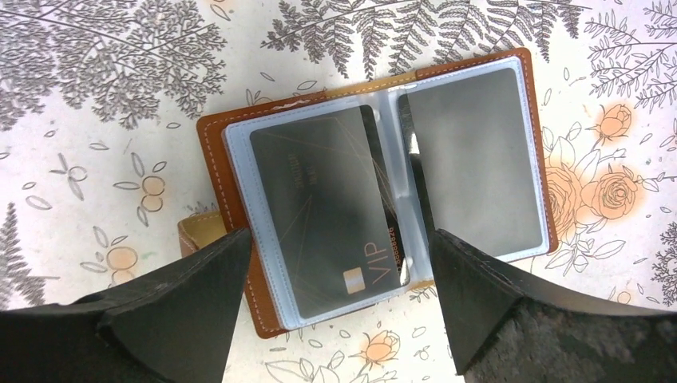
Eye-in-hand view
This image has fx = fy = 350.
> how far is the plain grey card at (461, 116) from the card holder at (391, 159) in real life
Close to 37 mm.
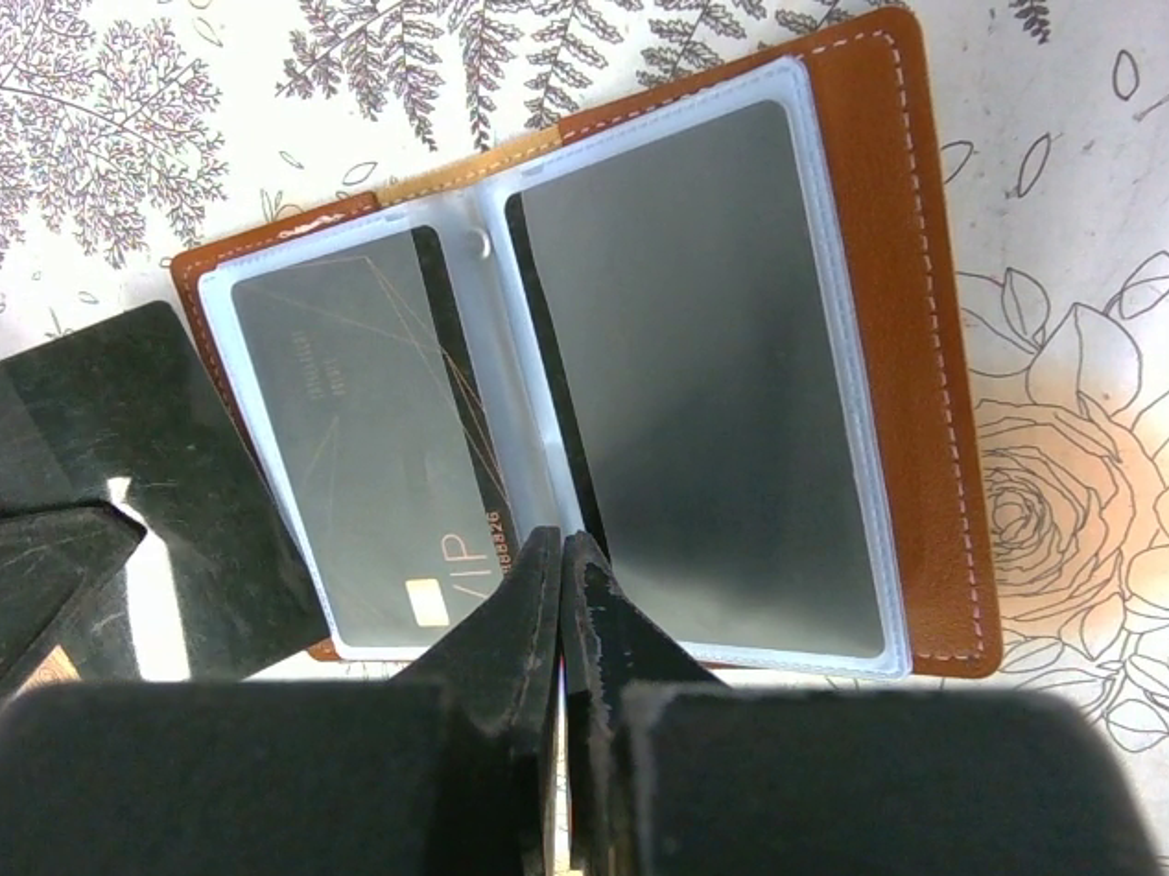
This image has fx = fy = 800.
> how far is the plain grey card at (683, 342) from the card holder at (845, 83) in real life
Close to 44 mm.
